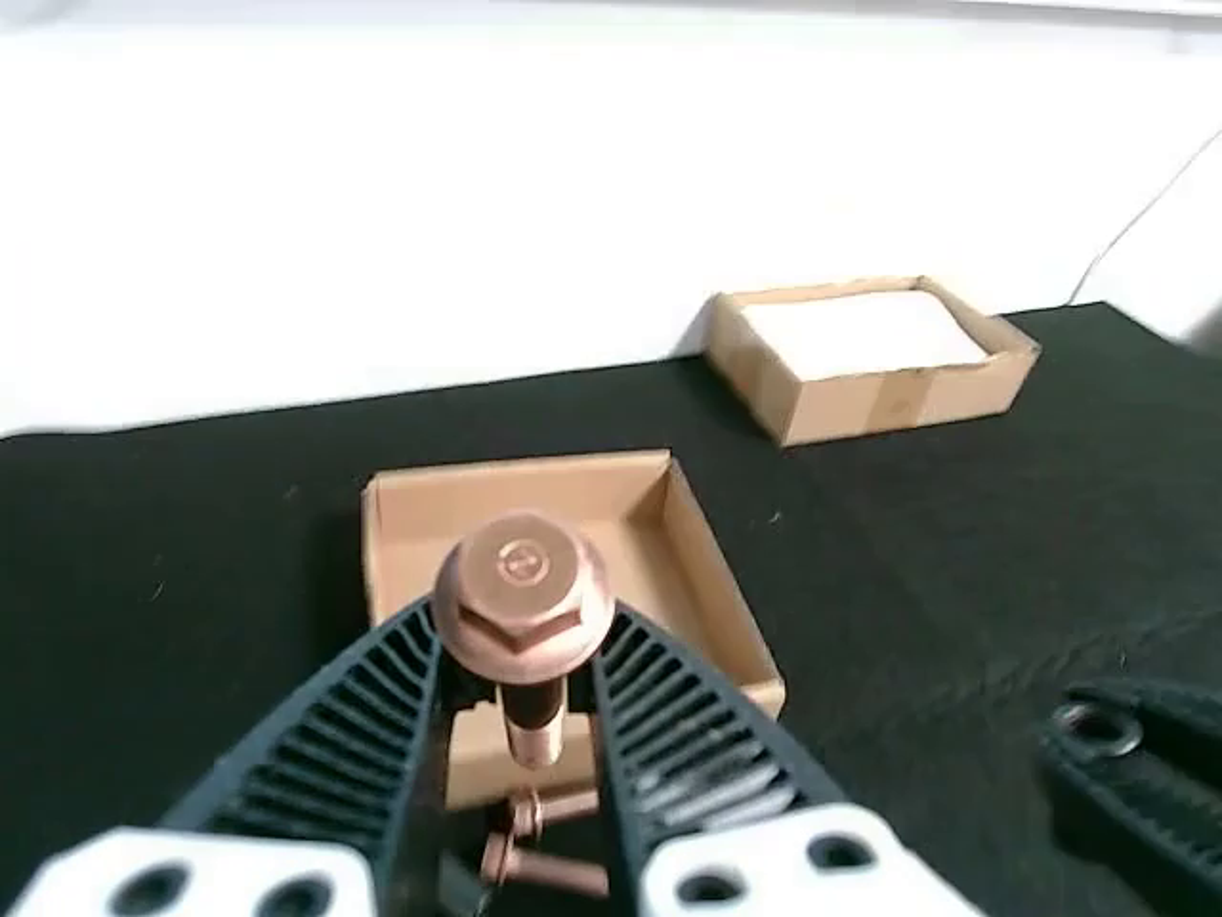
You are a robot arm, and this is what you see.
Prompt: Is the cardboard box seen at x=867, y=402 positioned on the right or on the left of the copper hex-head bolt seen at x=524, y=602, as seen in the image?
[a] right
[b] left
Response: [a] right

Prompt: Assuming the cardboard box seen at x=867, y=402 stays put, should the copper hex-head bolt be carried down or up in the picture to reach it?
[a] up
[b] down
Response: [a] up

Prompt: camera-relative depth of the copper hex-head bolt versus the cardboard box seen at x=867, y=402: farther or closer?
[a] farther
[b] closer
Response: [b] closer

